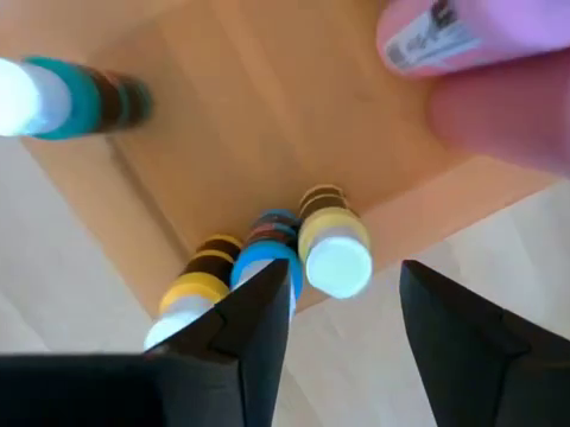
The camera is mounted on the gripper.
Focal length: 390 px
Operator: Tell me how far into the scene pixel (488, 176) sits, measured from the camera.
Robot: 0.240 meters
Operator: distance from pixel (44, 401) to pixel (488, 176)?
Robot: 0.259 meters
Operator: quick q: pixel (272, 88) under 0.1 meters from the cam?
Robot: no
